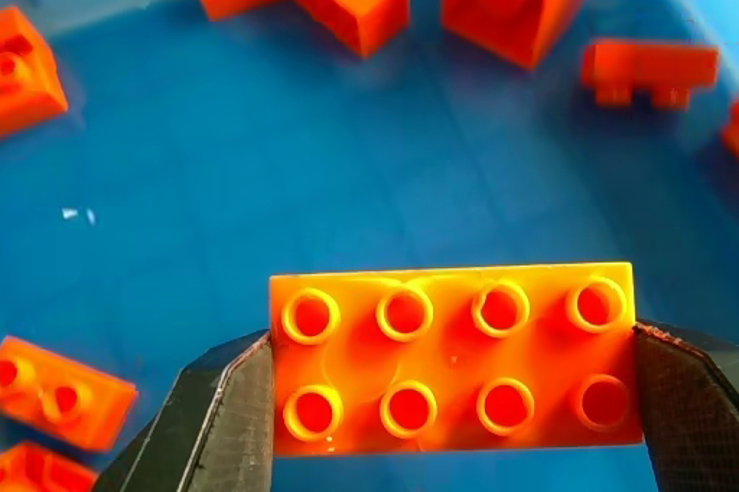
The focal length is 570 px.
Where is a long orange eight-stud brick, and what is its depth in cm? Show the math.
Pixel: (456, 331)
Edge pixels: (276, 365), (631, 352)
Size in pixels = √((631 − 276)² + (365 − 352)²) = 355 px
True size ≈ 5.9 cm
Distance = focal length × true size / size in pixels = 570 × 5.9 / 355 = 9.5 cm
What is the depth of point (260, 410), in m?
0.09
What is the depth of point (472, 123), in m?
0.15
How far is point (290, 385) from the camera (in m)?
0.10
